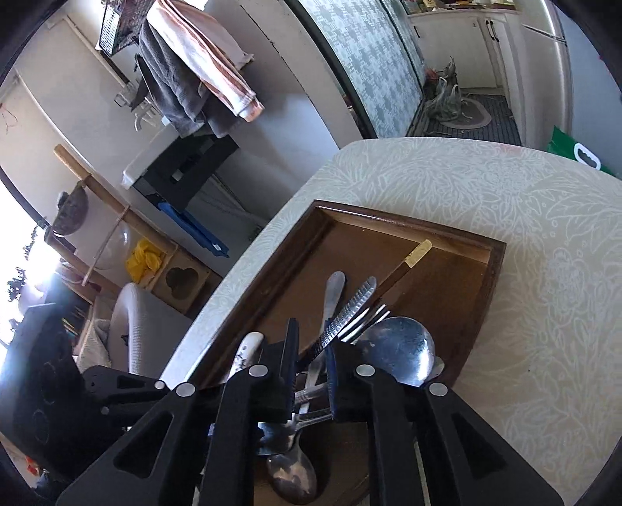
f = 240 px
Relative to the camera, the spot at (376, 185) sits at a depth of 24.3 centimetres.
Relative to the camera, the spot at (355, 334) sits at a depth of 14.0 centimetres.
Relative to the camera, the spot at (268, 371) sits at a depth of 7.9 centimetres.
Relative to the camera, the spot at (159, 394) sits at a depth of 12.0 centimetres.
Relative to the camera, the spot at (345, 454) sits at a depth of 10.9 centimetres.
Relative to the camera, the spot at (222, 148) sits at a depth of 74.9 centimetres.
